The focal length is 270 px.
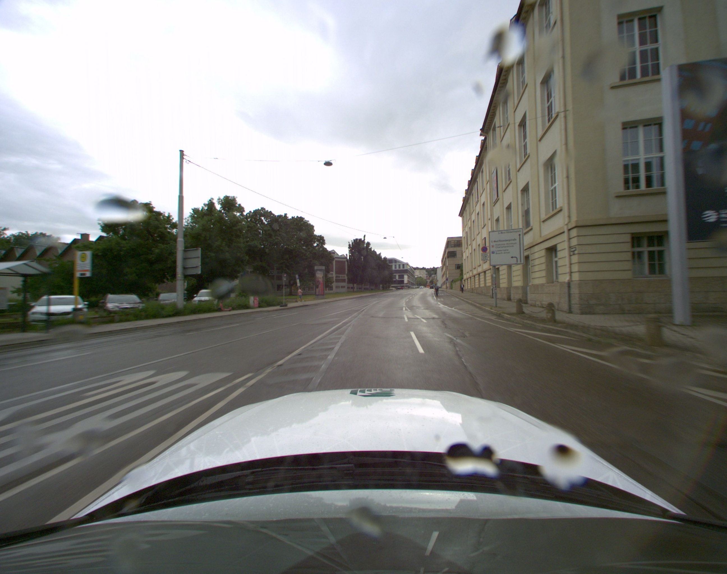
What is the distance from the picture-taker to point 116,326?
1256cm

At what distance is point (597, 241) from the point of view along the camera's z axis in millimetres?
11744

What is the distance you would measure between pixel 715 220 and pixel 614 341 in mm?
5537

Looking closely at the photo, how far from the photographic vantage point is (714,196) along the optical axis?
26.9 feet

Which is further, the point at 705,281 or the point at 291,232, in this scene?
the point at 291,232

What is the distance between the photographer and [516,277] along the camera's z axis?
67.8 feet

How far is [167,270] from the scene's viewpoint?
29.5 m

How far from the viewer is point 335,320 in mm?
13117

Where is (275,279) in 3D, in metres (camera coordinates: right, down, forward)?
(-20.32, -1.29, 59.26)

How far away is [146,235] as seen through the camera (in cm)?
2928

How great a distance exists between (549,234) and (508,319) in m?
6.11

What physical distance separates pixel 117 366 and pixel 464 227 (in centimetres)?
6100

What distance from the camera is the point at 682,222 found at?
8327mm

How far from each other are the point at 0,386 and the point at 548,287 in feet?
63.8

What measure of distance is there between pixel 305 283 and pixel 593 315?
46.1m

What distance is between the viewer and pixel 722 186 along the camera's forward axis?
8.12 meters

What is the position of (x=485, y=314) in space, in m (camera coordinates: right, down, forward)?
(6.08, 1.48, 14.20)

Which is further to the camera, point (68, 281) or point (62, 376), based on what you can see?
point (68, 281)

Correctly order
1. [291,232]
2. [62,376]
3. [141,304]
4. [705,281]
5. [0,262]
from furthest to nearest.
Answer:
[0,262] > [291,232] > [141,304] > [705,281] > [62,376]

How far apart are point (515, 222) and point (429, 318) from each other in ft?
43.7

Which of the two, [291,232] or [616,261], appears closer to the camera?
[616,261]

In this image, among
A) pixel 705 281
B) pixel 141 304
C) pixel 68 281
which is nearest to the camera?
pixel 705 281

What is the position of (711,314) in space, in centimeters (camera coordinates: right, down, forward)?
(1221, 103, 967)
